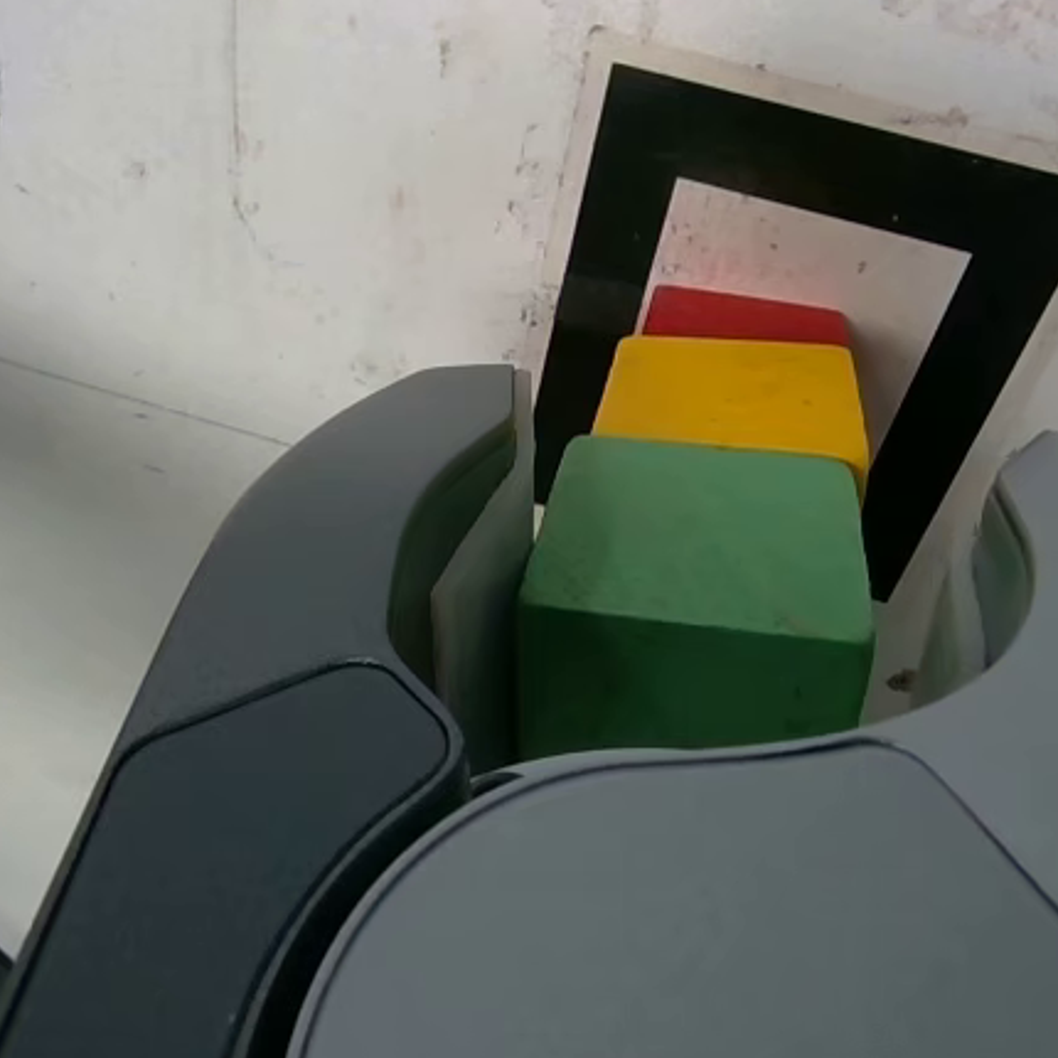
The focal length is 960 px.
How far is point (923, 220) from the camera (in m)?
0.189
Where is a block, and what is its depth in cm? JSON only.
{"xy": [682, 311], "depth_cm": 20.6}
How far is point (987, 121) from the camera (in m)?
0.177
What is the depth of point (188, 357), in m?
0.247
